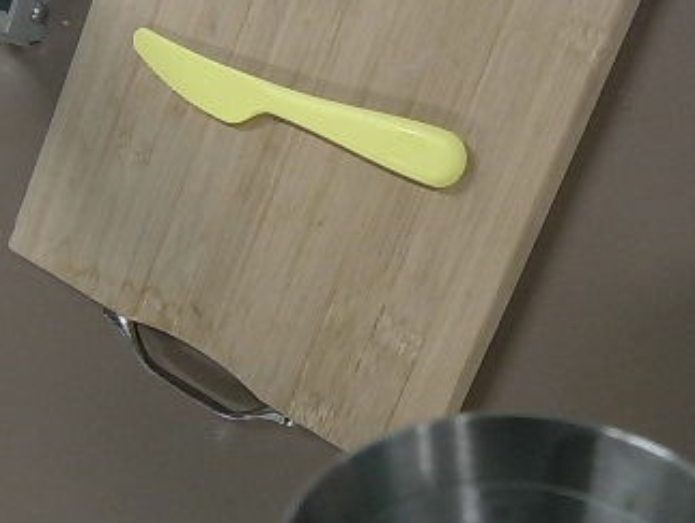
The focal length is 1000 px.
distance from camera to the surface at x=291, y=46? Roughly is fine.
17 inches.
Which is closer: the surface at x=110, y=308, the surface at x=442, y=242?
The surface at x=442, y=242.
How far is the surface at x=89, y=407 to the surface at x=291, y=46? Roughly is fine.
8 inches.
